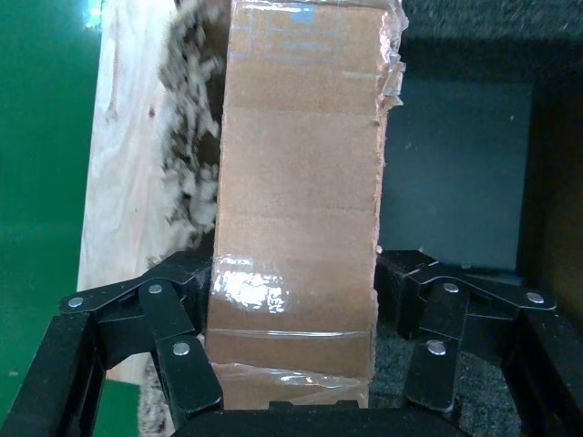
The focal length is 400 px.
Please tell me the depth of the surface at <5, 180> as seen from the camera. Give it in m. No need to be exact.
Approximately 0.92 metres.
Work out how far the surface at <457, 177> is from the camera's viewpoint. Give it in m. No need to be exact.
Approximately 0.37 metres.
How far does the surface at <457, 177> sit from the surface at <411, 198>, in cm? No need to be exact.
Approximately 4 centimetres.
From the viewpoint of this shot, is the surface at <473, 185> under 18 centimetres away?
Nope.
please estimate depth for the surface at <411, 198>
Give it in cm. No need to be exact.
Approximately 37 centimetres.
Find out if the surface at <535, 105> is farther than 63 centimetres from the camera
Nope.
